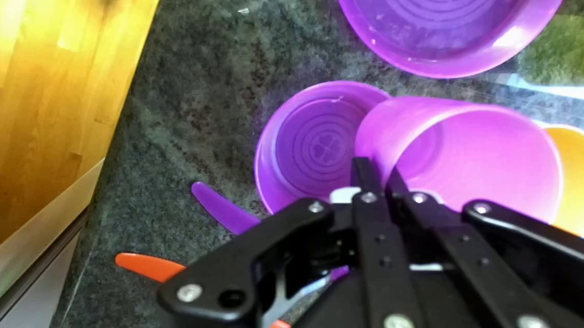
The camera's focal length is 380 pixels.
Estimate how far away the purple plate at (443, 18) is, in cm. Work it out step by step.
Physical span: about 15.8 cm
Edges: (346, 18), (551, 18)
Span in pixels = 551 - 346 = 205 px
Depth = focal length * physical span / span in pixels = 380 * 15.8 / 205 = 29.3 cm
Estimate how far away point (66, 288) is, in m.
0.32
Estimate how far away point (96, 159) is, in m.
1.21
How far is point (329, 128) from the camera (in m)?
0.30
